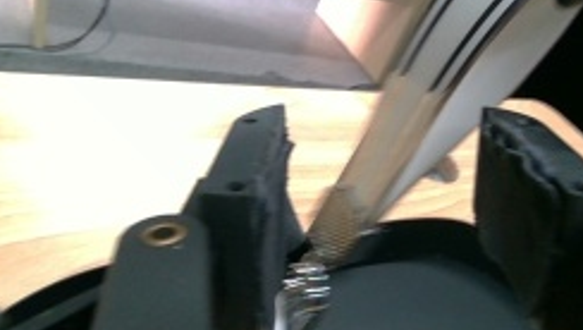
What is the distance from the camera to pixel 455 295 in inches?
10.76

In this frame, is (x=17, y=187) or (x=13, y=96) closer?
(x=17, y=187)

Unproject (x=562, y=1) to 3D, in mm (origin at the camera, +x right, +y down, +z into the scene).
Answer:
(47, -28, 85)

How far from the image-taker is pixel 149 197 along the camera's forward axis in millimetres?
261

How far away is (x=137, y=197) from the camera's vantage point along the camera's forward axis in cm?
25.9

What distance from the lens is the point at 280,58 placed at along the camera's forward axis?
193.0cm

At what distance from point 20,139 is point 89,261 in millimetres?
81

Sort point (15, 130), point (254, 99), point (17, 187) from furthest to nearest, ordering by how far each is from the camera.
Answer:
point (254, 99)
point (15, 130)
point (17, 187)

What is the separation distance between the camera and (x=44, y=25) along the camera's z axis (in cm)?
151.2

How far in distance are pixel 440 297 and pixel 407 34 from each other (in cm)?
173.2

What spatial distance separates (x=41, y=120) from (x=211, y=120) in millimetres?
93

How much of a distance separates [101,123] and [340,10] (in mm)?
2071

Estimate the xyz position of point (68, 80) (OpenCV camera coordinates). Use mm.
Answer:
(-128, -49, 307)

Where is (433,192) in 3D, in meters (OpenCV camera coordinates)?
(0.098, 0.019, 0.352)

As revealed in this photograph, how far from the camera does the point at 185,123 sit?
0.316m

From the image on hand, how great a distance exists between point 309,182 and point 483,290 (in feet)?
0.380

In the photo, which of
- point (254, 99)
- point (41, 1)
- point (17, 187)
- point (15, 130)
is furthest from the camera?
point (41, 1)

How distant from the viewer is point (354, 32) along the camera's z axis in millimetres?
2145

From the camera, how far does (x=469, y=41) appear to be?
0.294 ft

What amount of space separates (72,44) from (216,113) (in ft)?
4.431

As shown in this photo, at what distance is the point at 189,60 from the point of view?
5.578 ft

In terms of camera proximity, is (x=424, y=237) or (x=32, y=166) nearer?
(x=32, y=166)

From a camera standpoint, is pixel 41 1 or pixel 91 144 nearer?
pixel 91 144
